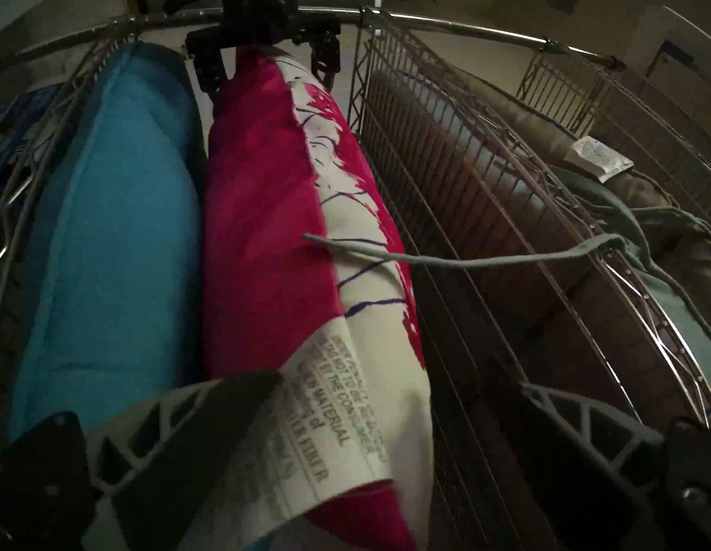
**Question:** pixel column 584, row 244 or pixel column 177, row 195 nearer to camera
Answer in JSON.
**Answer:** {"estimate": "pixel column 584, row 244"}

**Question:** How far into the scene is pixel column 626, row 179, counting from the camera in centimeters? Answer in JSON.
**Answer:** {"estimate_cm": 30.9}

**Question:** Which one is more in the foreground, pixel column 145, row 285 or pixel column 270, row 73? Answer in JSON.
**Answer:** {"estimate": "pixel column 145, row 285"}

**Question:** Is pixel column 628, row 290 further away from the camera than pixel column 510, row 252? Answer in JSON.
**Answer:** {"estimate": false}

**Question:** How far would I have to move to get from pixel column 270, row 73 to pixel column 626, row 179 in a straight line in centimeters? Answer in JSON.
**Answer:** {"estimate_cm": 37.3}

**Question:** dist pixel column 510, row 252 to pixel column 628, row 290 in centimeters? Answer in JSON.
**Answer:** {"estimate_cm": 12.3}

